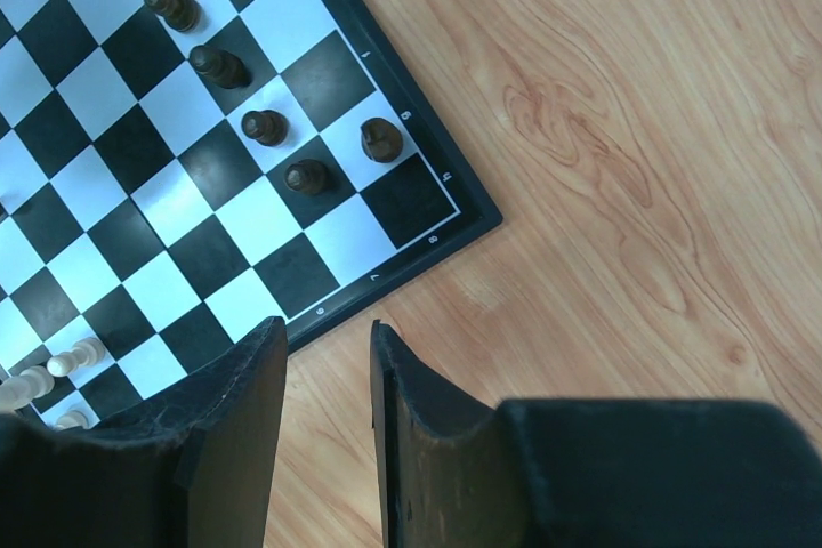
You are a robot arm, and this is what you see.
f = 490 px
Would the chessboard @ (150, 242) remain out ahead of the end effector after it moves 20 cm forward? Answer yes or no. no
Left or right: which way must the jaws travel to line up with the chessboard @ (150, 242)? left
